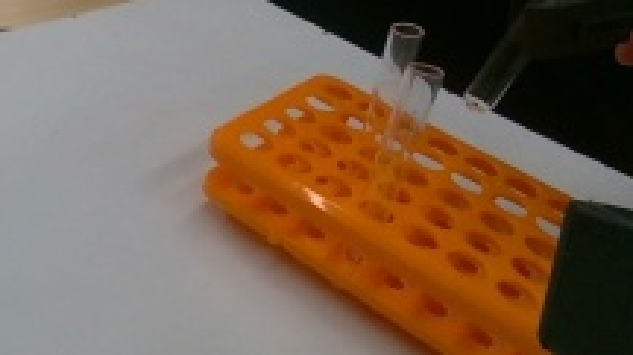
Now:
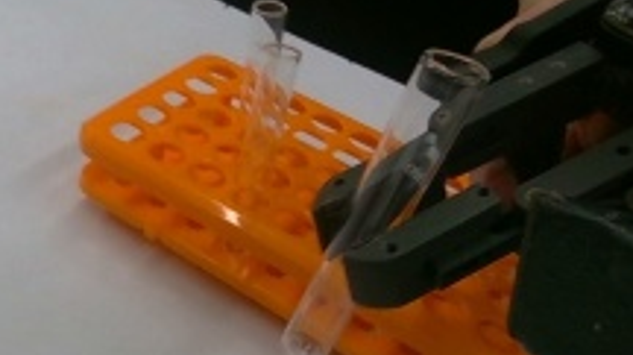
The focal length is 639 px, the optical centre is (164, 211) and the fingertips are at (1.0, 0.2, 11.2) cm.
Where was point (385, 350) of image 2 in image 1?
out of view
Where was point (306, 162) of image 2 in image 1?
[425, 181]
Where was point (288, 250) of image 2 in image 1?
[414, 262]
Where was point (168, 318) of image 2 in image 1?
[288, 319]
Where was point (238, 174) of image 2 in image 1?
[363, 187]
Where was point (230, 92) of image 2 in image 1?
[347, 111]
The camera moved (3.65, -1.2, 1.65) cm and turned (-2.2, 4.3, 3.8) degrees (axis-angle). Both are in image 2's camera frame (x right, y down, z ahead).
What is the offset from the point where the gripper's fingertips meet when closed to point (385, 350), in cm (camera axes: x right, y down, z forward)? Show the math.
Match in image 1: out of view, so can't triangulate
Depth by eye: about 26.5 cm
Right of the camera = (x - centre x) * depth / focal length = (385 - 164) * 26.5 / 639 = 9.2 cm
Down from the camera = (y - centre y) * depth / focal length = (350 - 211) * 26.5 / 639 = 5.8 cm
From the fingertips = (right, down, depth) - fingertips = (9.2, 5.8, 26.5) - (1.0, 0.2, 11.2) = (8.2, 5.6, 15.3) cm
If I closed now, would that point be between the fingertips? no
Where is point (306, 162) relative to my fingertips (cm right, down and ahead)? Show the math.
Match in image 1: (425, 181)
Lens distortion: small
Without the rotation = (425, 181) rotated by (2.2, -4.3, -3.8) degrees = (368, 142)
Disparity in x = 368 - 306 = 62 px
Pixels from centre = 368 - 164 = 204 px
Depth = (focal length * move right - pixels from centre * move ahead) / disparity = (639 * 3.65 - 204 * 1.65) / 62 = (2332.35 - 336.6) / 62 = 1995.75 / 62 = 32.2 cm
Right of the camera = (x - centre x) * depth / focal length = (306 - 164) * 32.2 / 639 = 7.2 cm
Down from the camera = (y - centre y) * depth / focal length = (162 - 211) * 32.2 / 639 = -2.5 cm
From the fingertips = (right, down, depth) - fingertips = (7.2, -2.5, 32.2) - (1.0, 0.2, 11.2) = (6.2, -2.7, 21.0) cm
If I closed now, would that point be between the fingertips? no
